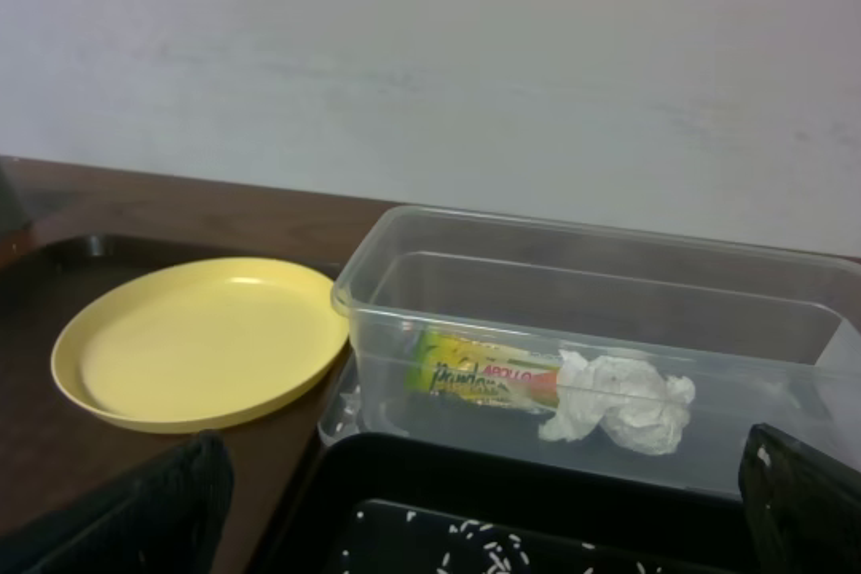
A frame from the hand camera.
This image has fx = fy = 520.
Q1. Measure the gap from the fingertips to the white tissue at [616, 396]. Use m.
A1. 0.181m

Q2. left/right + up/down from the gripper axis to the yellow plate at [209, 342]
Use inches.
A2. left: 7.5in, down: 4.6in

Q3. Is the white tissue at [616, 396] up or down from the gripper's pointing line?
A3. down

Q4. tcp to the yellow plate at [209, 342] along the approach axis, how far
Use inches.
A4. 9.5in

